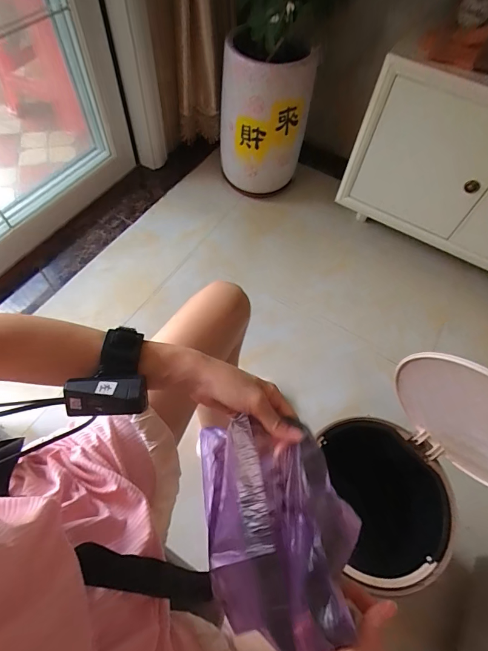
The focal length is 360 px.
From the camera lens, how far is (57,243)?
3.466 ft

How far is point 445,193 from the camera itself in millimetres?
993

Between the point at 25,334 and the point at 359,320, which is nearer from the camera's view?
the point at 25,334

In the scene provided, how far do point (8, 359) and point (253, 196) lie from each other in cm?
102.5

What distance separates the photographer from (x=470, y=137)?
0.86 m

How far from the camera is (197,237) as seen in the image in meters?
1.09

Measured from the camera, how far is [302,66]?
897 millimetres

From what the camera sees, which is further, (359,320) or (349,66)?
(349,66)

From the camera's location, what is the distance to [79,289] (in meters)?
1.06

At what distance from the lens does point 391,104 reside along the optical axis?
0.88m

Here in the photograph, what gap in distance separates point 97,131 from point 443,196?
3.910 ft

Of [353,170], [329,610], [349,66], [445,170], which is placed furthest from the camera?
[349,66]

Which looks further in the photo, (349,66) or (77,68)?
(349,66)

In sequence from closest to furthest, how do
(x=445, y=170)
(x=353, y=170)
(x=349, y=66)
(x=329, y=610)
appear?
(x=329, y=610)
(x=445, y=170)
(x=353, y=170)
(x=349, y=66)

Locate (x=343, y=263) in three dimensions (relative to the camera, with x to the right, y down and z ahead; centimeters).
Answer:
(31.5, -19.6, 112.9)

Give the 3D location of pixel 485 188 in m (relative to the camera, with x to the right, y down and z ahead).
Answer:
(0.617, -0.350, 0.908)

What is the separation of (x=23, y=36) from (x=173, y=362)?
132.5 centimetres

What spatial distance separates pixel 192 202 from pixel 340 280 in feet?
1.78

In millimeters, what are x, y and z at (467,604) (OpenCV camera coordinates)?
(417, 520, 674)

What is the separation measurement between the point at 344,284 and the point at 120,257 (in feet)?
2.25

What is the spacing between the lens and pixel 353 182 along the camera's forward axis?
1080mm

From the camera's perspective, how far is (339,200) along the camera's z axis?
112.9 centimetres

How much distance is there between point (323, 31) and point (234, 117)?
0.37 metres
